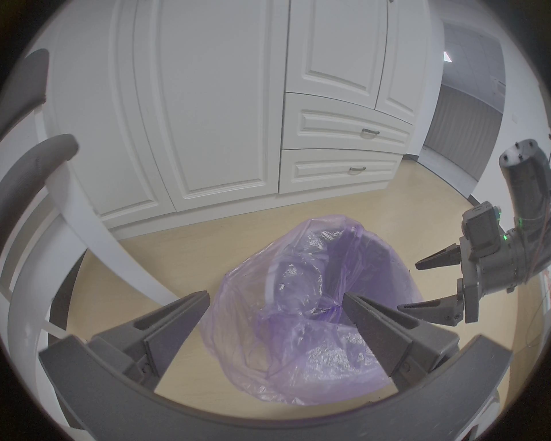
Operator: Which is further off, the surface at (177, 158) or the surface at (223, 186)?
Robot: The surface at (223, 186)
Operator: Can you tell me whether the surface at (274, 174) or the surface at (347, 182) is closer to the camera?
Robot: The surface at (274, 174)
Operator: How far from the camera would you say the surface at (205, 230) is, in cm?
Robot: About 55.1 cm
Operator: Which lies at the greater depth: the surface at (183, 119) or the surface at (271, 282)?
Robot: The surface at (183, 119)
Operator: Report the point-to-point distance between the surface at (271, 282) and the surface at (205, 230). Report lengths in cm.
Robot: About 46.6 cm
